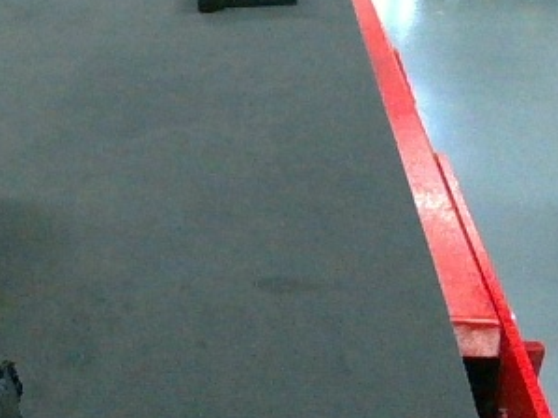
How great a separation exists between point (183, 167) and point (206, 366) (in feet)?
0.77

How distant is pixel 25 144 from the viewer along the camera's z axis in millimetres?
638

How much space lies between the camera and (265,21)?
0.95 meters

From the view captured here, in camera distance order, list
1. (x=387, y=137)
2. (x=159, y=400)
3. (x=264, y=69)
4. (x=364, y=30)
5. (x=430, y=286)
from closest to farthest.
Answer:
(x=159, y=400)
(x=430, y=286)
(x=387, y=137)
(x=264, y=69)
(x=364, y=30)

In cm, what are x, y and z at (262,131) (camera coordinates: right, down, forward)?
(-1.6, -6.9, 67.0)

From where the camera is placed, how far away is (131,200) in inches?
21.91

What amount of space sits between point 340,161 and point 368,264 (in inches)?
5.85

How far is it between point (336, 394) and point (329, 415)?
0.048ft

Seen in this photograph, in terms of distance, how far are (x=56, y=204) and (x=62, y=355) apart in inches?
6.64

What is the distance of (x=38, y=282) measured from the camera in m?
0.46

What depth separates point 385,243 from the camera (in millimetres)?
513

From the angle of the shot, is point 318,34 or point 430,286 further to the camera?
point 318,34

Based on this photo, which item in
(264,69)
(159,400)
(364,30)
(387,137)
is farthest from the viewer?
(364,30)

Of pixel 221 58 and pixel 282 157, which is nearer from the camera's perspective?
pixel 282 157

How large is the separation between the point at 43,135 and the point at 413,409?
0.42 m

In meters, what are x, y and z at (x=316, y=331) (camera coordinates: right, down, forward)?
(0.021, 0.071, 0.433)

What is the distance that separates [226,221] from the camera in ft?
1.76

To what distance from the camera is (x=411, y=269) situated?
1.598 feet

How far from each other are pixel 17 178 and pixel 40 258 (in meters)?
0.12

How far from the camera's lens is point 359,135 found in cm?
66.5

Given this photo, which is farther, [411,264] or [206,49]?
[206,49]

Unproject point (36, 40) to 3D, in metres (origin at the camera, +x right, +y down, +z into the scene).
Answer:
(-0.291, -0.203, 0.883)

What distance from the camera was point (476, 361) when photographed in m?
0.45
